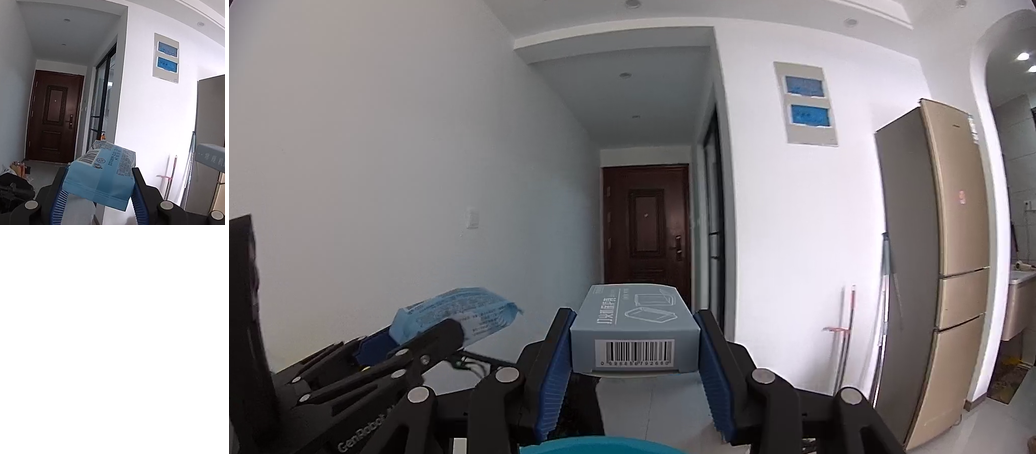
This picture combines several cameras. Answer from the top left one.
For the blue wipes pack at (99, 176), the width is 0.039 meters.
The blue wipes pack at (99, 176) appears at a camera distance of 0.098 meters.
